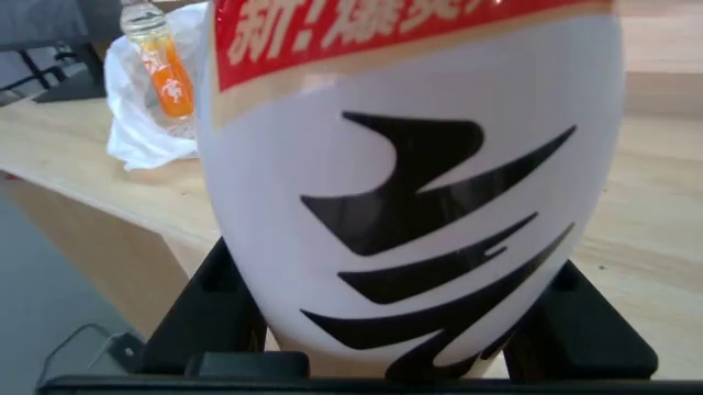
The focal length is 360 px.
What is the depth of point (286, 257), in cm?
6.2
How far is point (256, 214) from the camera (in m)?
0.060
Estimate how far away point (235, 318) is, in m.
0.075
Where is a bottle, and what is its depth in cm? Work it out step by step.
Position in the image: (143, 21)
Endpoints: (145, 65), (176, 49)
Span in the image = √((176 − 145)² + (65 − 49)²) = 35 px
Physical span ≈ 5.6 cm
Depth = focal length × physical span ÷ span in the image = 360 × 5.6 ÷ 35 = 57.6 cm
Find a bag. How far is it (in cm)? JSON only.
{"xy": [147, 144], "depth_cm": 53.6}
